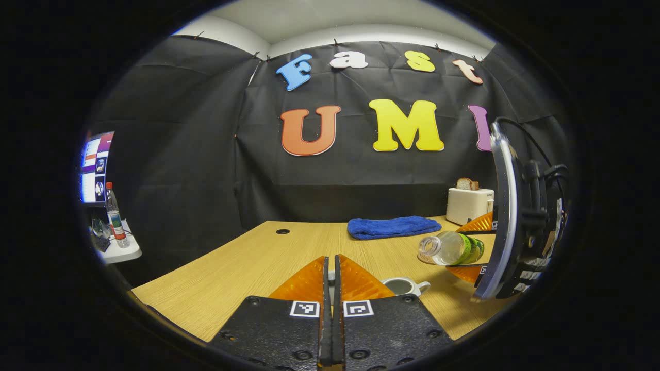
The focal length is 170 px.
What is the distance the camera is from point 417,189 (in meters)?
0.631

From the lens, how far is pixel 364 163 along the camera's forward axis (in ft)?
2.216

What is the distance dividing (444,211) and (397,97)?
654 mm

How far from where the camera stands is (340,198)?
0.697 m

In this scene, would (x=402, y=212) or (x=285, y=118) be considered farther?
(x=285, y=118)

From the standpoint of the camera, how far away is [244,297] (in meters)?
0.192

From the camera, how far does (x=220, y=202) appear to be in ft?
2.191

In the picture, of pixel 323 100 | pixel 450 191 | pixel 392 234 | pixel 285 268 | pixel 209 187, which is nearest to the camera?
pixel 285 268

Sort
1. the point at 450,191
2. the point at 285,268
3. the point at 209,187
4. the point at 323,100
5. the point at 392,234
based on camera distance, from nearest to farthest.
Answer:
1. the point at 285,268
2. the point at 392,234
3. the point at 450,191
4. the point at 209,187
5. the point at 323,100

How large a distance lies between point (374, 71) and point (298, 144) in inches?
25.02

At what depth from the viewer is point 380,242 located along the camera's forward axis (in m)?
0.459

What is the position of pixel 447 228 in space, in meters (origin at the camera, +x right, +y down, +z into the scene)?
(0.435, 0.161, 0.483)

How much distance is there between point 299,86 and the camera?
2.458ft

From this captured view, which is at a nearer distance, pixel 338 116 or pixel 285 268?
pixel 285 268

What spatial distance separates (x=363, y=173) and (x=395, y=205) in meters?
0.209

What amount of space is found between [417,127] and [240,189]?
920mm

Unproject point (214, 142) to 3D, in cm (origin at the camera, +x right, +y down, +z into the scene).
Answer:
(-56.0, -26.1, 62.8)

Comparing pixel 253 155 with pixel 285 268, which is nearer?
pixel 285 268

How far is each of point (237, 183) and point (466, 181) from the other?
1.040 meters

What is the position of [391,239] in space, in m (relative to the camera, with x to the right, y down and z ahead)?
(0.193, 0.176, 0.468)

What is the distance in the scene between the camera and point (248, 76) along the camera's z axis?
73.1 centimetres

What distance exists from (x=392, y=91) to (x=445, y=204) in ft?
2.172

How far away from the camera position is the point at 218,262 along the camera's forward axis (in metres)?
0.297
